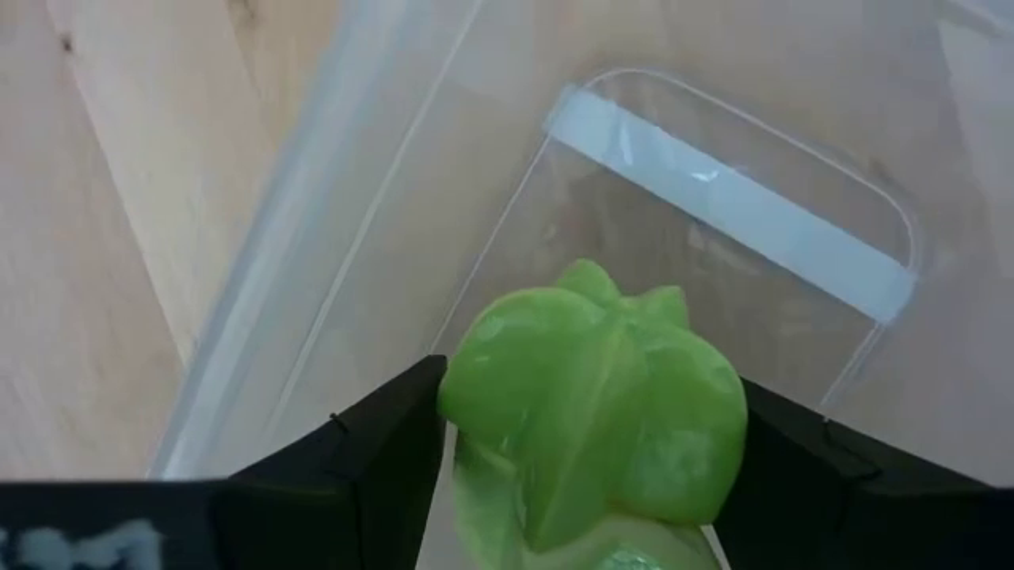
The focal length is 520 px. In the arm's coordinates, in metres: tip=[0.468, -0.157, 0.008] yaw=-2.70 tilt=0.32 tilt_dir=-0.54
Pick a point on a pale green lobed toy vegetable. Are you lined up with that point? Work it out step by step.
Pale green lobed toy vegetable: pixel (593, 401)
Spot straight below the gripper: (558, 375)
Error right in the picture ≈ 0.008 m
Error up in the picture ≈ 0.004 m
Picture right, in the arm's axes = (cos(yaw), sin(yaw)) = (cos(-2.70), sin(-2.70)) = (-0.904, -0.427)
Picture up, in the arm's axes = (-sin(yaw), cos(yaw)) = (0.427, -0.904)
Move = error right * picture right + error up * picture up = 0.008 * (-0.904, -0.427) + 0.004 * (0.427, -0.904) = (-0.006, -0.007) m
New position = tip + move = (0.468, -0.157) + (-0.006, -0.007) = (0.462, -0.164) m
Length of the move = sqrt((-0.006)^2 + (-0.007)^2) = 0.009 m
Lined up (within 0.02 m)? 0.009 < 0.02, so yes
